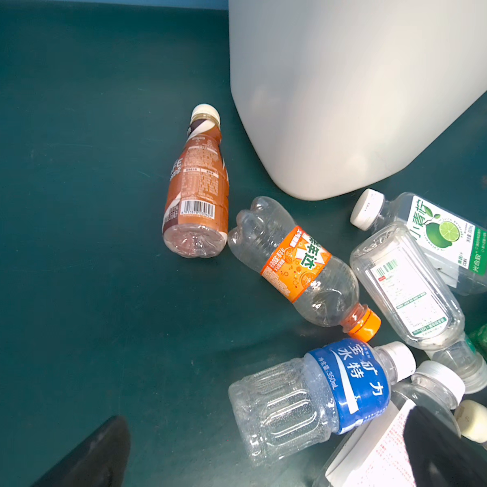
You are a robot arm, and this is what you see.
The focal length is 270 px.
Suppose the orange cap at x=366, y=327 slid a tiny bit left within the picture. Would its on-screen distance from the white-capped bottle at x=463, y=249 grow? -> yes
Measuring x from the photo's centre, increasing to the left, is the orange cap at x=366, y=327's horizontal error negative or positive? -> negative
Would moving the gripper right in the camera's view bring it closer to the white-capped bottle at x=463, y=249? -> yes
